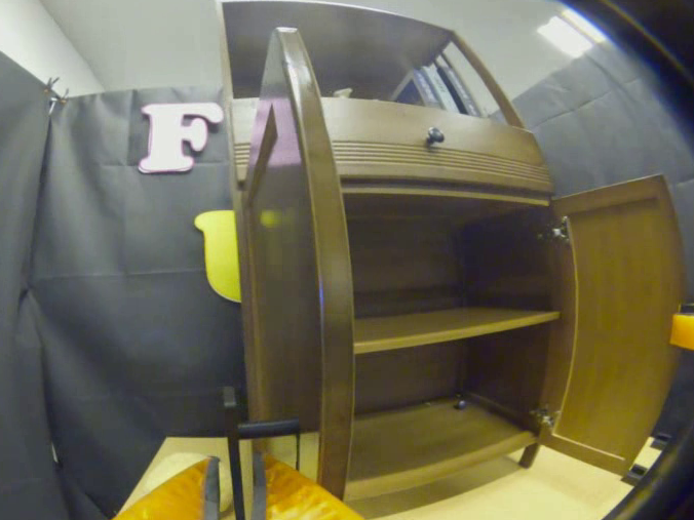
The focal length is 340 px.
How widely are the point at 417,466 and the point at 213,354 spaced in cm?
69.0

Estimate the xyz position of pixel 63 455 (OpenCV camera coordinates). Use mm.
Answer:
(-814, 697, 545)

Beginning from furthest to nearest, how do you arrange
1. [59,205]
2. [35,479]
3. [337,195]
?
1. [59,205]
2. [35,479]
3. [337,195]

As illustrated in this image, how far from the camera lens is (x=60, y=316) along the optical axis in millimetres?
658

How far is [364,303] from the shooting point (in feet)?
2.619

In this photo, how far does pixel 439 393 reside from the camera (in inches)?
34.04

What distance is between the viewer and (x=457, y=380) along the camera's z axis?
888mm

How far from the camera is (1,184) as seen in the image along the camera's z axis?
1.697 ft

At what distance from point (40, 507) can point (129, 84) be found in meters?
3.399

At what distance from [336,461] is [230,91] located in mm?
552

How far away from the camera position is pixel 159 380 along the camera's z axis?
0.803m

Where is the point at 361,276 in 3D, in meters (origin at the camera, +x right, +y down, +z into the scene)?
(0.037, 0.044, 0.801)

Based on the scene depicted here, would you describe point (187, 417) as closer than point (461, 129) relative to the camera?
No

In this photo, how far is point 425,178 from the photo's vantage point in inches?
18.70

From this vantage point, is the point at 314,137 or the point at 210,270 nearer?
the point at 314,137

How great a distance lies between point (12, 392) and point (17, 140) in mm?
921

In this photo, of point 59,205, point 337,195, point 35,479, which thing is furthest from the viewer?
point 59,205

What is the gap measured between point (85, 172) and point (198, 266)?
56.2 cm

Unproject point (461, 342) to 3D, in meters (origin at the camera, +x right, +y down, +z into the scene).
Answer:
(0.350, 0.251, 0.901)

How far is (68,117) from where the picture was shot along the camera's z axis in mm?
829

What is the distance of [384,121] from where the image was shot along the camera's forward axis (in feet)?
1.586

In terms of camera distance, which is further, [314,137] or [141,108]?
[141,108]

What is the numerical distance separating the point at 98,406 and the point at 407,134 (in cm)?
110.7
